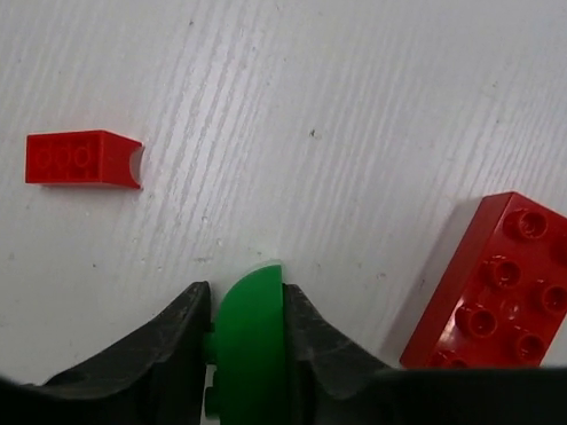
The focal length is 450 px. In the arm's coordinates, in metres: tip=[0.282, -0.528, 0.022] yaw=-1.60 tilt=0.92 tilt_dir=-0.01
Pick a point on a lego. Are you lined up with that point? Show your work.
Lego: pixel (518, 267)
Going straight down, the gripper lands at: (243, 293)
Error right in the picture ≈ 0.080 m
Error up in the picture ≈ 0.008 m
Picture right, in the arm's axes = (cos(yaw), sin(yaw)) = (cos(-1.60), sin(-1.60)) = (-0.029, -1.000)
Picture up, in the arm's axes = (-sin(yaw), cos(yaw)) = (1.000, -0.029)
Move = error right × picture right + error up × picture up = 0.080 × (-0.029, -1.000) + 0.008 × (1.000, -0.029) = (0.006, -0.080) m
Target = tip + move = (0.282, -0.528) + (0.006, -0.080) = (0.288, -0.608) m
Length of the move = √(0.006² + (-0.080)²) = 0.080 m
Lined up (within 0.02 m)? 0.080 ≥ 0.02, so no
